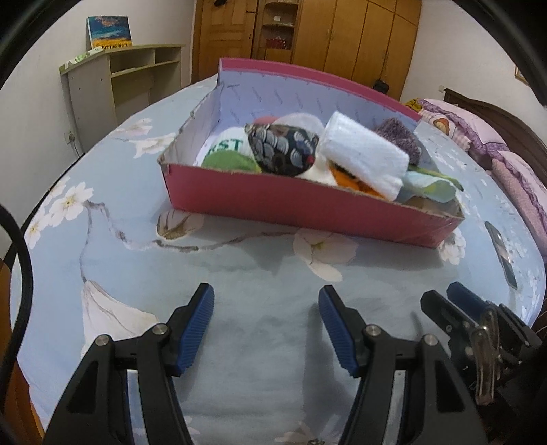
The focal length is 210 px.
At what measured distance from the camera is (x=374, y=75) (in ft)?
6.22

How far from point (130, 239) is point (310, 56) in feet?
9.45

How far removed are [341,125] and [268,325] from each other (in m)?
0.15

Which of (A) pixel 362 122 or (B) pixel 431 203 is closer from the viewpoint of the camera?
(B) pixel 431 203

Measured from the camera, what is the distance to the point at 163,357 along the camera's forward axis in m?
0.06

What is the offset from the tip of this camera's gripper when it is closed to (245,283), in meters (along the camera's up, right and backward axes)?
(0.003, -0.012, -0.001)

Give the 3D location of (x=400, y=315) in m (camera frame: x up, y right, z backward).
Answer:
(-0.062, 0.105, -0.128)

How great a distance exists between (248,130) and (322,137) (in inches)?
2.48

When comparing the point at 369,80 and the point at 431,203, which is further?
the point at 369,80

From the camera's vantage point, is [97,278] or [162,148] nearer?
[97,278]

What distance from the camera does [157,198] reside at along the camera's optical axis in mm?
158

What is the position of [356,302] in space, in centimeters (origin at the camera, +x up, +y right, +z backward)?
(-4.8, 6.5, -13.2)

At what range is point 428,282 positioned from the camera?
0.15 meters

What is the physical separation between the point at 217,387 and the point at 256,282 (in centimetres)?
7.1

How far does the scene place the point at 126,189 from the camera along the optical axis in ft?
0.53

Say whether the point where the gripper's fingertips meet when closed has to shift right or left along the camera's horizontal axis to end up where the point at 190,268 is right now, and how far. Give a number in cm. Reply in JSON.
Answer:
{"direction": "left", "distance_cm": 4.8}

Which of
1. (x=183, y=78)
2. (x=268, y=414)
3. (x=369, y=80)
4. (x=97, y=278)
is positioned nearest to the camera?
(x=268, y=414)

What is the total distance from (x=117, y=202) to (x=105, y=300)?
89 mm

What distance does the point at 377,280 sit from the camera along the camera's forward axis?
0.478ft

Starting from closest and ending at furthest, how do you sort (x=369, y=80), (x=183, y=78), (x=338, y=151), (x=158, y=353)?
(x=158, y=353) → (x=338, y=151) → (x=369, y=80) → (x=183, y=78)

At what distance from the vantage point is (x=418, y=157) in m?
0.17

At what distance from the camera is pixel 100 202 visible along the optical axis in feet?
0.48

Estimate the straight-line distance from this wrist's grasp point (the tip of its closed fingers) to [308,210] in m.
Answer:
0.06

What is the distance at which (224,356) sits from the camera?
10.2 centimetres

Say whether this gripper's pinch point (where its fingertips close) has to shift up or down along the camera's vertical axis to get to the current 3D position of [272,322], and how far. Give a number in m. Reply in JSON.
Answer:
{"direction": "down", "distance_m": 0.018}

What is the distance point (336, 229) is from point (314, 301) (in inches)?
2.49

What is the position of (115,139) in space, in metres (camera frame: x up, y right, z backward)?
(0.139, -0.220, -0.227)
